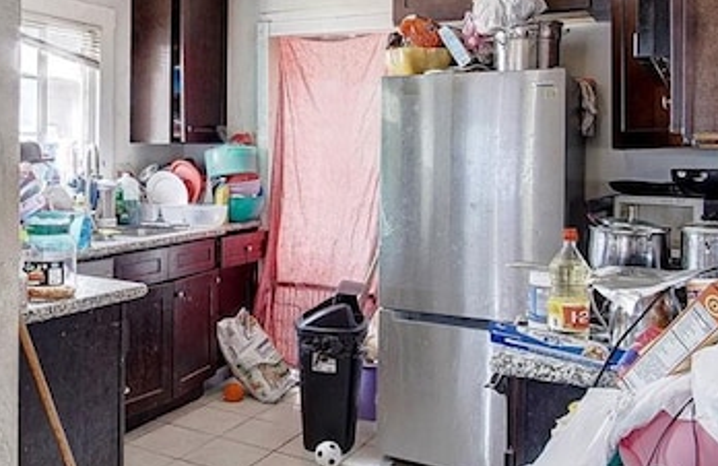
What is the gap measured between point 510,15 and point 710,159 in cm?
113

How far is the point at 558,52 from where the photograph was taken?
127 inches

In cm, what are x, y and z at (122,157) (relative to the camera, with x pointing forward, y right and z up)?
(423, -139, 44)

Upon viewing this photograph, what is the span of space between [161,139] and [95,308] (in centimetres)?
229

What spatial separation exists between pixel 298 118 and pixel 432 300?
5.67 feet

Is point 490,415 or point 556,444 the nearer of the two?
point 556,444

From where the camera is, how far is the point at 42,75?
3711mm

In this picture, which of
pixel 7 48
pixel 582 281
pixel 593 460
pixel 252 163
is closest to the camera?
pixel 593 460

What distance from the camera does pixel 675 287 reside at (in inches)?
70.7

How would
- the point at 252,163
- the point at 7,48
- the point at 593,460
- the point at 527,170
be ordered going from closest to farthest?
the point at 593,460, the point at 7,48, the point at 527,170, the point at 252,163

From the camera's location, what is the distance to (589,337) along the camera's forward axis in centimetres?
209

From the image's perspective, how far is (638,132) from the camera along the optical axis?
322 cm

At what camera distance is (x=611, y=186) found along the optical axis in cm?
344

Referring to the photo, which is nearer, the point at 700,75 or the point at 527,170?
the point at 700,75

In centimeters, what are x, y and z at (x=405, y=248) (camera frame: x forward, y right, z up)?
(334, 19, -6)

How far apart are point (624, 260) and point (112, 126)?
9.12 feet

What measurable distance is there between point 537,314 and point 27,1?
2798mm

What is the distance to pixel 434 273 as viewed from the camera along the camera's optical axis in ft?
10.8

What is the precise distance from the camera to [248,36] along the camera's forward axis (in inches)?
177

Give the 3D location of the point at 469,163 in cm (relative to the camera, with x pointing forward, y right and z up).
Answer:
(321, 45, 29)

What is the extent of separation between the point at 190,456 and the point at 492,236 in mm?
1598

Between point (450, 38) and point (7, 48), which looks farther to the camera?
point (450, 38)

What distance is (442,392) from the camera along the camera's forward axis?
3288 mm
